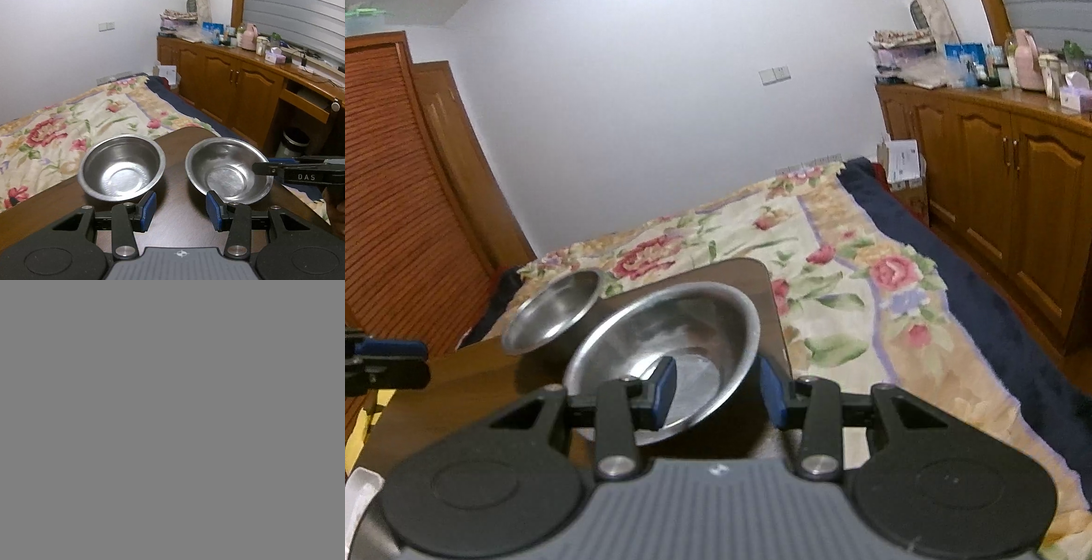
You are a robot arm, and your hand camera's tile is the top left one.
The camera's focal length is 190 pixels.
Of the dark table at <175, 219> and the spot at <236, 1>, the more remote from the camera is the spot at <236, 1>.
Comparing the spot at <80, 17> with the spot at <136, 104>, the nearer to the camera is the spot at <136, 104>.
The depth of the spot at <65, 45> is 1.4 metres.
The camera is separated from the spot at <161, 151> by 0.3 metres.
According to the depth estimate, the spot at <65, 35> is 1.4 metres from the camera.
